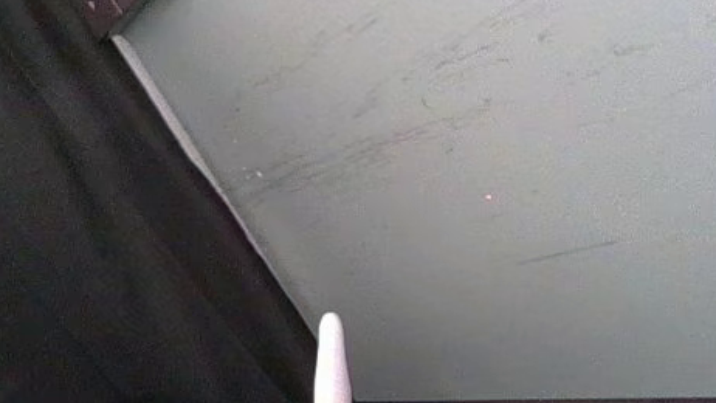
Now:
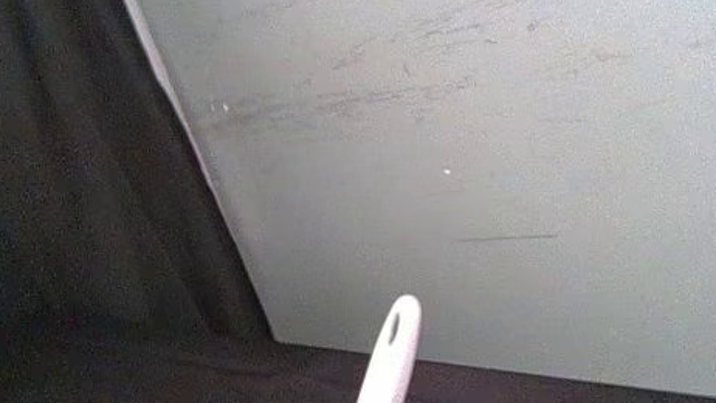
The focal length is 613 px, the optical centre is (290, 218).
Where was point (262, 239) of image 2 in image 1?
[319, 296]
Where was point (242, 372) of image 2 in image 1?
out of view
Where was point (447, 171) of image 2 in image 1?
[488, 196]
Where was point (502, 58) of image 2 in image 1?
[519, 73]
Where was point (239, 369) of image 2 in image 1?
out of view
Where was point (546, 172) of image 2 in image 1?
[591, 179]
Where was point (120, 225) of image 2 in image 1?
[178, 306]
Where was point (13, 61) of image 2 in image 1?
[53, 168]
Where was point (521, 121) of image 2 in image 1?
[553, 132]
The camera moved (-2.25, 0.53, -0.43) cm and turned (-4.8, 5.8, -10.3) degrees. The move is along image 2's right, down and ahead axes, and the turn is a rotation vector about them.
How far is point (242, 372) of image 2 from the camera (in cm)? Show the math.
Match in image 1: out of view, so can't triangulate
Depth by eye ≈ 52.3 cm
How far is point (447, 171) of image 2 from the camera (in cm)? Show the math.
Match in image 1: (488, 196)
Lens distortion: small
With the camera's turn undone = (488, 196) rotated by (4.8, -5.8, 10.3) degrees = (428, 175)
Parallax in x = 428 - 447 = -19 px
Pixels from centre = 428 - 290 = 138 px
Depth = (focal length * move right - pixels from centre * move ahead) / parallax = (613 * (-2.25) - 138 * (-0.43)) / (-19) = (-1379.25 - (-59.34)) / (-19) = -1319.91 / (-19) = 69.5 cm
